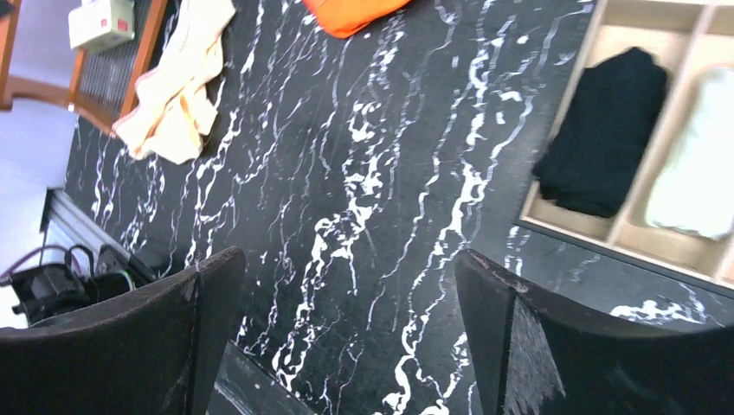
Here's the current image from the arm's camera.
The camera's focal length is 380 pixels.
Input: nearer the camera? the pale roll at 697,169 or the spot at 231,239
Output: The pale roll at 697,169 is nearer the lens.
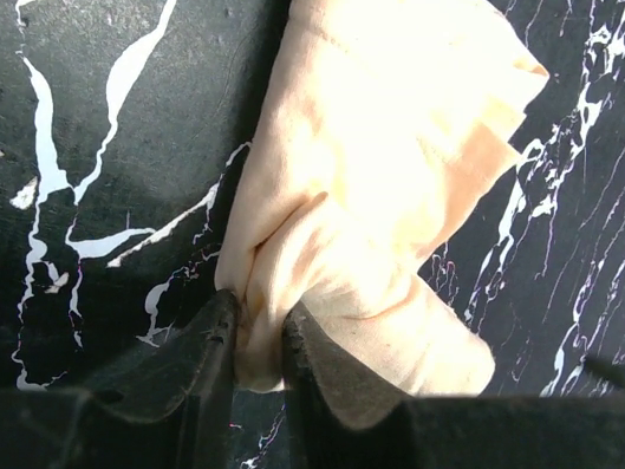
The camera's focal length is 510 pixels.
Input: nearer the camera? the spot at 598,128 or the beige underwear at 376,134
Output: The beige underwear at 376,134 is nearer the lens.
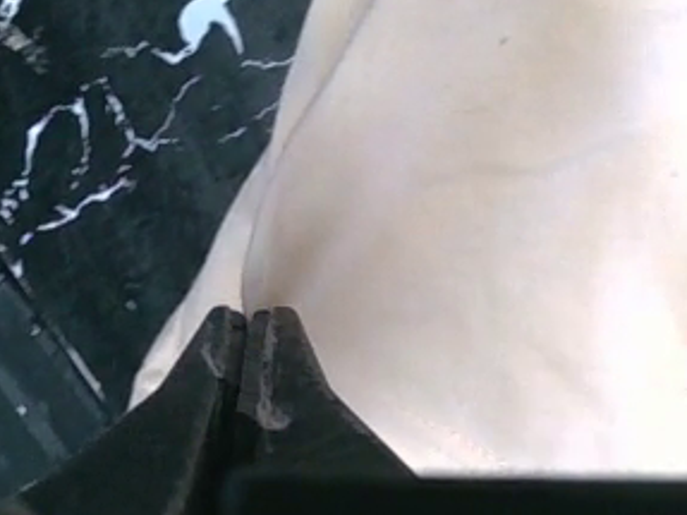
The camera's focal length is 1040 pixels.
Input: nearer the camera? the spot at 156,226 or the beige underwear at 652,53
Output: The beige underwear at 652,53 is nearer the lens.
